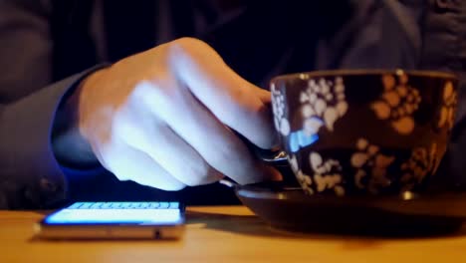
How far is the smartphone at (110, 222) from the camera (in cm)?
36.2
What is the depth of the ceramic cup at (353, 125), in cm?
36.8
